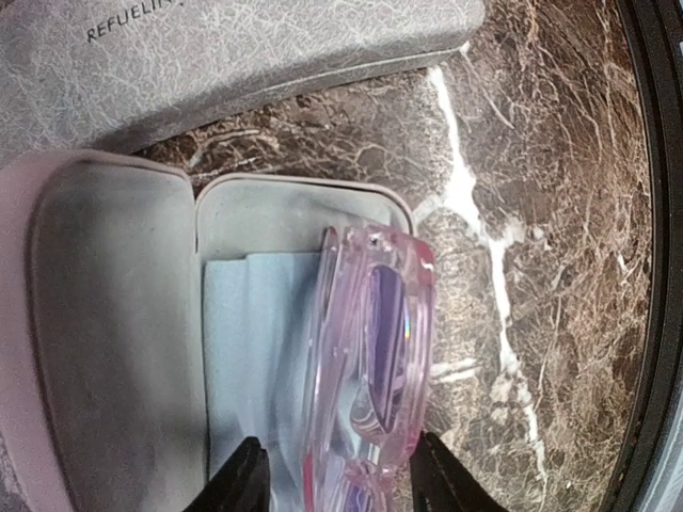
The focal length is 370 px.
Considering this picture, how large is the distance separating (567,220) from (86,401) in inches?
6.46

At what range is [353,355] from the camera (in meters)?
0.11

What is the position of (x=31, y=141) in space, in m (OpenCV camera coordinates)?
(-0.085, -0.033, 0.076)

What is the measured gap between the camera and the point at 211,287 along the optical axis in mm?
107

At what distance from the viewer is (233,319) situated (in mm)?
111

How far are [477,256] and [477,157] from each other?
3.6 cm

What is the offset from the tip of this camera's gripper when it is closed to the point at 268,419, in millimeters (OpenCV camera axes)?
(-25, 3, 27)

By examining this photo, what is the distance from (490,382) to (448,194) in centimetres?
7.9

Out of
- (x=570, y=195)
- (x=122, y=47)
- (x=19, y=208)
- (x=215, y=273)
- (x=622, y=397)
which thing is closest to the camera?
(x=19, y=208)

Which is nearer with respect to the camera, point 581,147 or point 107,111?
point 107,111

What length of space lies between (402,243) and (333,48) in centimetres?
6.2

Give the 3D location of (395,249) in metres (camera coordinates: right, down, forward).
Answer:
(0.020, -0.003, 0.114)

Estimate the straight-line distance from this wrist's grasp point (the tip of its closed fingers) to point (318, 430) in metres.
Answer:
0.02

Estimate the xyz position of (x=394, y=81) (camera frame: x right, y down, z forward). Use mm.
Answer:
(21, -61, 116)

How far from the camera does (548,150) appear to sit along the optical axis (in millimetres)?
124

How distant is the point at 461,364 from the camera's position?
0.439 ft

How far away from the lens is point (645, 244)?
0.14 meters

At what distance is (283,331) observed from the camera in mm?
117

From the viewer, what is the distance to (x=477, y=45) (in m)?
0.12

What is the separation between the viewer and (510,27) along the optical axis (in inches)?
4.53

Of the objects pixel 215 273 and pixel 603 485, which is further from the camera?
pixel 603 485

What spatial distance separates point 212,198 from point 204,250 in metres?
0.02

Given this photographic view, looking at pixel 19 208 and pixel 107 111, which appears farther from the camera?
pixel 107 111

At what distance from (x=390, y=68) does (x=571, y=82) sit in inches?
3.35

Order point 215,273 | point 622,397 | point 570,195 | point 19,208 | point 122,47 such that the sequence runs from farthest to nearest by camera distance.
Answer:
1. point 622,397
2. point 570,195
3. point 215,273
4. point 122,47
5. point 19,208

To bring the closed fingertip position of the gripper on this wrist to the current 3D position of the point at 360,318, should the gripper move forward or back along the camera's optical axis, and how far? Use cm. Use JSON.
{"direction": "forward", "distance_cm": 2.0}

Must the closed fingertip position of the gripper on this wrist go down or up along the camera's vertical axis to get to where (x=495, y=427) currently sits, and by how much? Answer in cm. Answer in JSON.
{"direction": "down", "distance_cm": 2.2}
